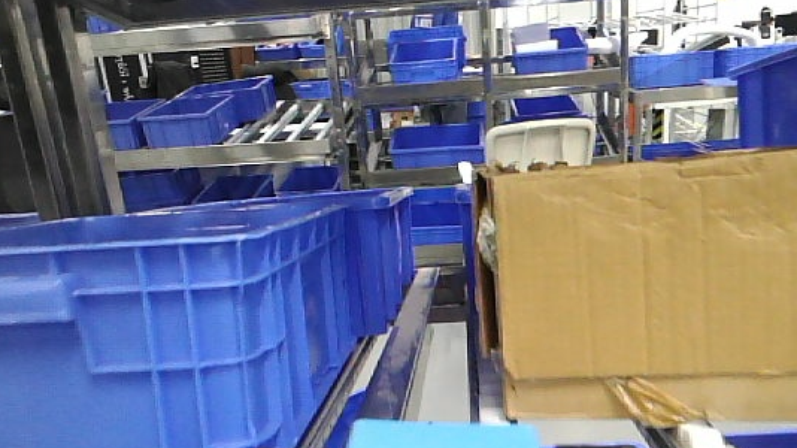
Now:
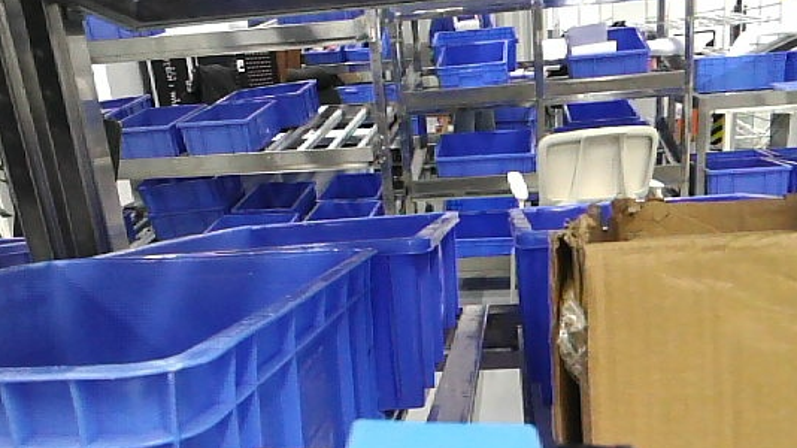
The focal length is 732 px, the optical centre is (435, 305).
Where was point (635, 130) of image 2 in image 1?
[574, 122]
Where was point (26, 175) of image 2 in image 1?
[39, 156]
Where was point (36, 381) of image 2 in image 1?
[153, 247]
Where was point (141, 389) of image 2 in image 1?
[216, 252]
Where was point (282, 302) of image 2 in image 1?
[288, 221]
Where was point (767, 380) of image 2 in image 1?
[609, 261]
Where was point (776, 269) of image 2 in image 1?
[612, 188]
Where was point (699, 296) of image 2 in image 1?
[565, 208]
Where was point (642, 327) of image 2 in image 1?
[530, 230]
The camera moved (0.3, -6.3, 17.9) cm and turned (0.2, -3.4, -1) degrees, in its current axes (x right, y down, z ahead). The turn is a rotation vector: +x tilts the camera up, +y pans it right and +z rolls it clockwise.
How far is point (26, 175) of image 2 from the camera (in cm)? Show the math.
In image 1: (39, 156)
Lens distortion: small
Corrected for the turn = (39, 156) rotated by (-0.2, 3.4, 1) degrees = (96, 157)
Parallax in x = 96 − 26 = 70 px
Pixels from centre = 96 − 435 = -339 px
Depth = (focal length × move right − pixels from centre × move ahead) / parallax = (732 × 0.3 − (-339) × 17.9) / 70 = (219.6 − (-6068.1)) / 70 = 6287.7 / 70 = 89.8 cm
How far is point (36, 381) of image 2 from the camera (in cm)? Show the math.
In image 1: (153, 247)
Lens distortion: small
Corrected for the turn = (153, 247) rotated by (-0.2, 3.4, 1) degrees = (203, 246)
Parallax in x = 203 − 36 = 167 px
Pixels from centre = 203 − 435 = -232 px
Depth = (focal length × move right − pixels from centre × move ahead) / parallax = (732 × 0.3 − (-232) × 17.9) / 167 = (219.6 − (-4152.8)) / 167 = 4372.4 / 167 = 26.2 cm
